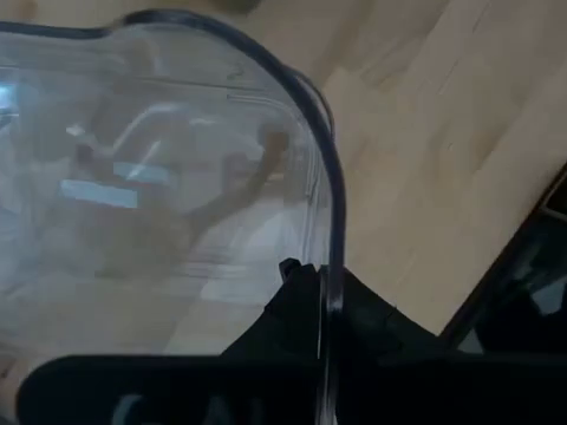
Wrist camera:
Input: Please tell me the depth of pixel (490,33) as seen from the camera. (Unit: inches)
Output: Looks like 11.7 in.
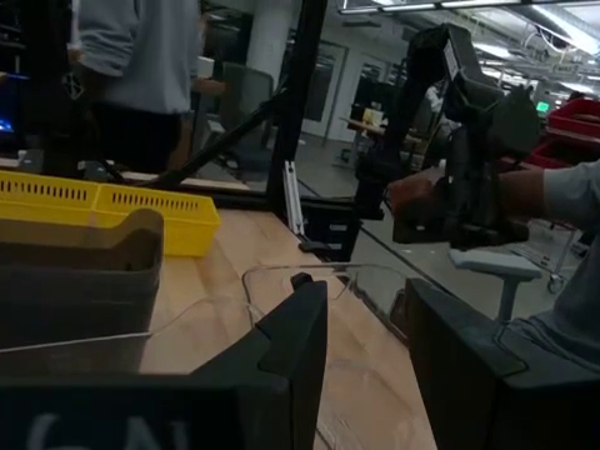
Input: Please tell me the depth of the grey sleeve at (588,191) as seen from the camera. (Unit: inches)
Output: Looks like 21.3 in.
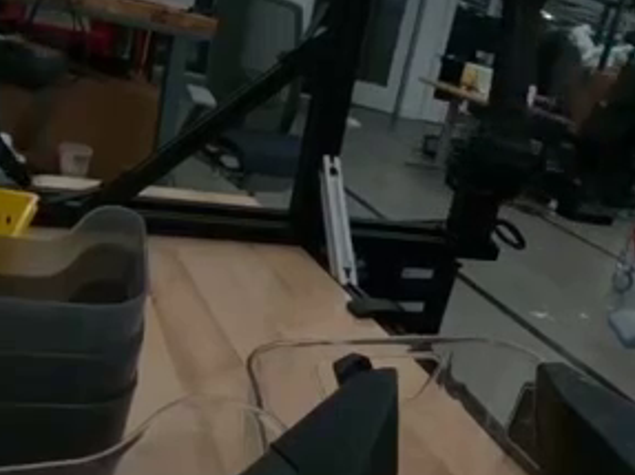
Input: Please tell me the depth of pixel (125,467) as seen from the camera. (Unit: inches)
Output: Looks like 15.9 in.
